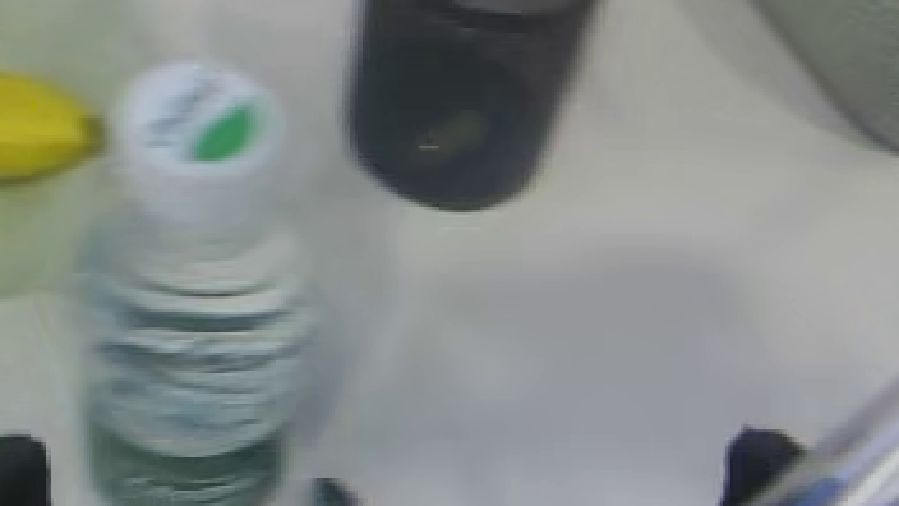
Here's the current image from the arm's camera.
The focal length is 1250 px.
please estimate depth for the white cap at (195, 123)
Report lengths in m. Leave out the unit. 0.245
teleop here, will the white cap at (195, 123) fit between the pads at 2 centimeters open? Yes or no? No.
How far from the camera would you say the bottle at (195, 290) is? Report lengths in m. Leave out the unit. 0.271
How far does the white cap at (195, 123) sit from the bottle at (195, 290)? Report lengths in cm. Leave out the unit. 4.3
